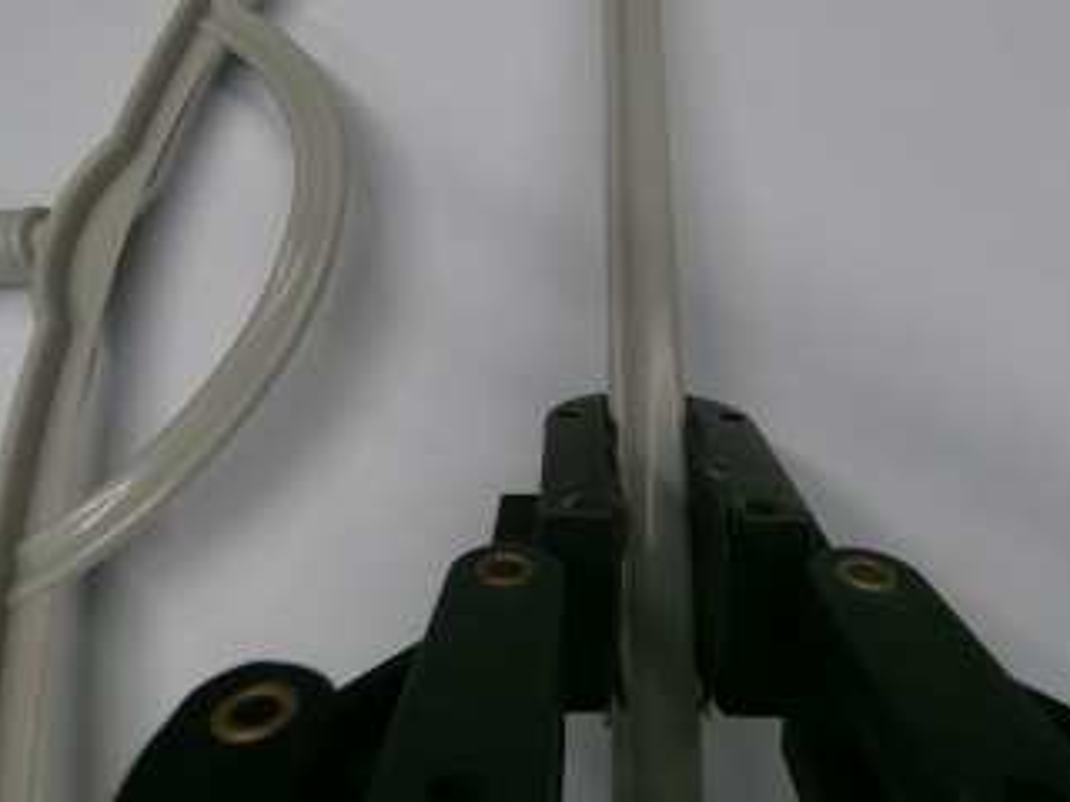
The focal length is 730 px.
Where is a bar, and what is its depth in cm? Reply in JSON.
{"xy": [640, 202], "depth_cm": 13.2}
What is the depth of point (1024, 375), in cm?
13.9
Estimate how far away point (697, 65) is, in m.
0.171
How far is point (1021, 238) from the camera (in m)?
0.151
